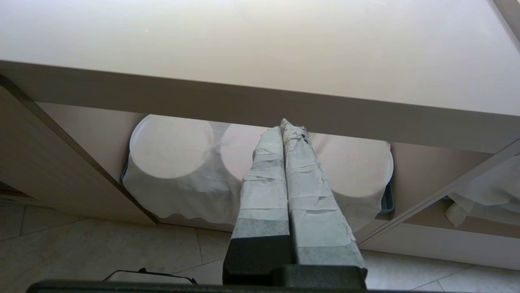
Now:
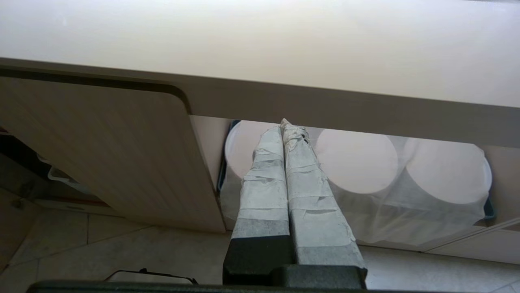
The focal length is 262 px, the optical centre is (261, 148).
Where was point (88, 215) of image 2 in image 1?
[25, 207]
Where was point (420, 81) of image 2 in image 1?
[212, 65]
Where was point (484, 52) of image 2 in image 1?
[299, 38]
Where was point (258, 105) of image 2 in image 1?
[72, 90]
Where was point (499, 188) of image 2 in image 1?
[399, 181]
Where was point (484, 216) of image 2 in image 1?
[381, 210]
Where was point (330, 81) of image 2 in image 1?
[118, 65]
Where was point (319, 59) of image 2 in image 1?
[120, 44]
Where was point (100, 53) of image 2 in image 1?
out of view
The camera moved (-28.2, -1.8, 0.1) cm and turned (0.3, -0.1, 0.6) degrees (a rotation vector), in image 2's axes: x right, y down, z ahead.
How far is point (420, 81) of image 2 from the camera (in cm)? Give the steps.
Same point in image 1: (212, 65)
Lens distortion: small
With the camera's turn undone = (212, 65) rotated by (-0.3, 0.1, -0.6) degrees = (212, 67)
Parallax in x = 212 − 420 = -208 px
Pixels from centre = 212 − 261 = -49 px
Depth = (focal length × move right − pixels from centre × move ahead) / parallax = (262 × (-28.2) − (-49) × 0.1) / (-208) = (-7388.4 − (-4.9)) / (-208) = -7383.5 / (-208) = 35.5 cm
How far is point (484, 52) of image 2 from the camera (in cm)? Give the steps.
Same point in image 1: (299, 38)
Lens distortion: small
With the camera's turn undone = (299, 38) rotated by (-0.3, 0.1, -0.6) degrees = (298, 39)
Parallax in x = 298 − 484 = -186 px
Pixels from centre = 298 − 261 = 37 px
Depth = (focal length × move right − pixels from centre × move ahead) / parallax = (262 × (-28.2) − 37 × 0.1) / (-186) = (-7388.4 − 3.7) / (-186) = -7392.1 / (-186) = 39.7 cm
